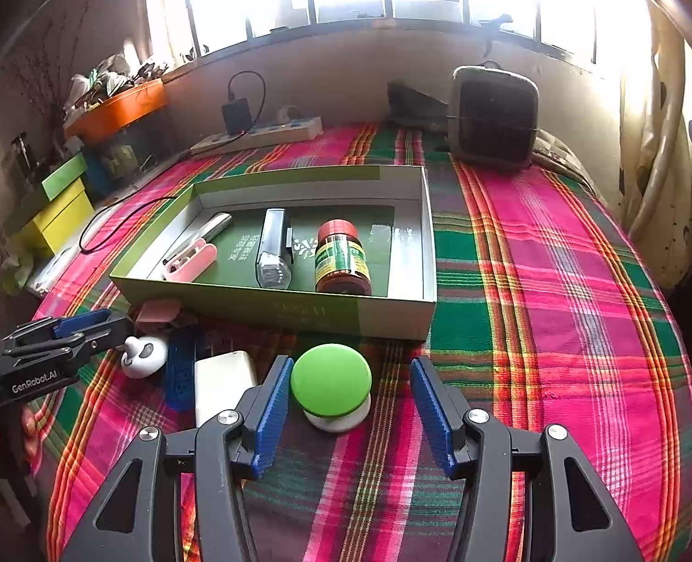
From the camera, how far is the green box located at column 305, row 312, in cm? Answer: roughly 14.6 centimeters
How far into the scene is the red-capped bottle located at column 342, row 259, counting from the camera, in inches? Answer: roughly 6.0 inches
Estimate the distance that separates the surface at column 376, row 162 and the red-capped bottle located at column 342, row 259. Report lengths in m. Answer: roughly 0.214 meters
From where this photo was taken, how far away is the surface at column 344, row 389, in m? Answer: roughly 0.105 meters
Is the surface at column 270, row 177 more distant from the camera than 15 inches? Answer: no
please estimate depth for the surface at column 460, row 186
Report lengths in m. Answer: roughly 0.273 meters
